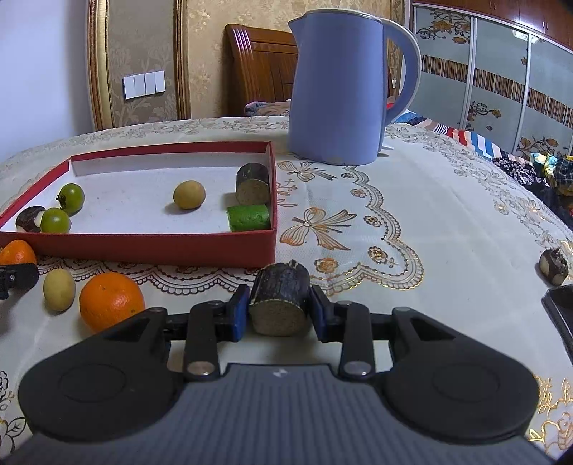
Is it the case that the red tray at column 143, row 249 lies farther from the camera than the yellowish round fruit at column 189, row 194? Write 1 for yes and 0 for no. 0
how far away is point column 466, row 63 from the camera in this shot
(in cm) 218.0 centimetres.
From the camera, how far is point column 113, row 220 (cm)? 23.6 centimetres.
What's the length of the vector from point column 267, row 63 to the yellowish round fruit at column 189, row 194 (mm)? 1196 millimetres.
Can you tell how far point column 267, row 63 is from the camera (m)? 1.148 metres.
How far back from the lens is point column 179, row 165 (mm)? 332 millimetres.
